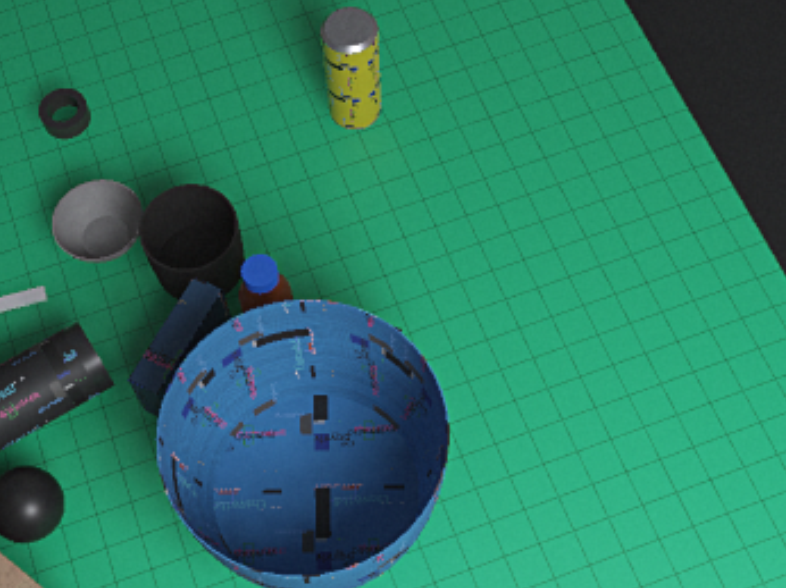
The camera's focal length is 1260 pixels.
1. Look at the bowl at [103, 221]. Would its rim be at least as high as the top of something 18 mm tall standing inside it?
Yes.
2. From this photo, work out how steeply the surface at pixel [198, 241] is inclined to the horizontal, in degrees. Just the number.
0
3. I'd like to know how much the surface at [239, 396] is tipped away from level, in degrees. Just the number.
78
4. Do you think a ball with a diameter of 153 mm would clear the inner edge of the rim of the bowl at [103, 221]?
No.
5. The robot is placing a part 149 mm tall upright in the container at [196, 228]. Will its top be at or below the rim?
No.
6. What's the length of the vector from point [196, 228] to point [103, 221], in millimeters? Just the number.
94
